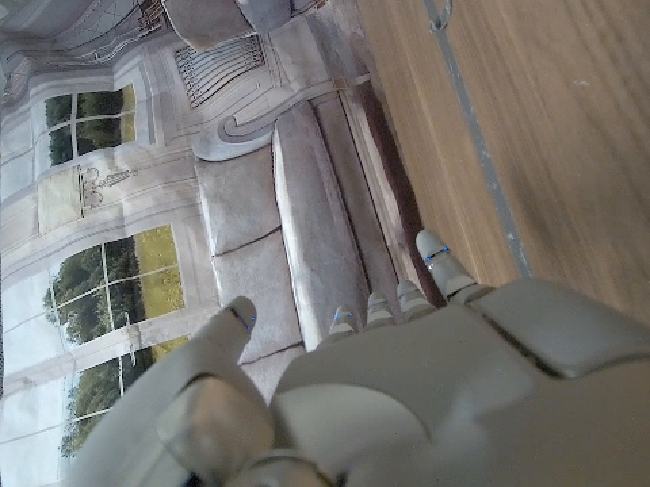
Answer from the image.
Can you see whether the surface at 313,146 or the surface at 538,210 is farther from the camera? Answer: the surface at 313,146
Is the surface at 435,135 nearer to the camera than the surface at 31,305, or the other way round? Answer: the surface at 435,135
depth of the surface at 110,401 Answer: 19.4 inches
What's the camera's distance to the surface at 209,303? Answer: 21.1 inches
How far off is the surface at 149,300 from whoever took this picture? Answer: 20.8 inches
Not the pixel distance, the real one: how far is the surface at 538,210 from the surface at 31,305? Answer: 31.5 inches
